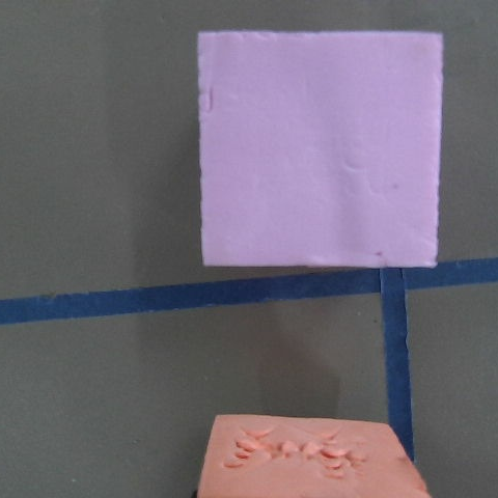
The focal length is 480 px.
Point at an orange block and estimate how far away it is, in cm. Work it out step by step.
Location: (304, 462)
Edges: (204, 456), (408, 456)
Span in pixels = 408 - 204 = 204 px
Physical span ≈ 6.0 cm
Depth = focal length · physical span / span in pixels = 480 · 6.0 / 204 = 14.1 cm
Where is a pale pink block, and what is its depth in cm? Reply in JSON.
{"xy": [319, 148], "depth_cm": 12.3}
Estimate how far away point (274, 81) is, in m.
0.121
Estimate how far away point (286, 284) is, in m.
0.185
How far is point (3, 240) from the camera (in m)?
0.179
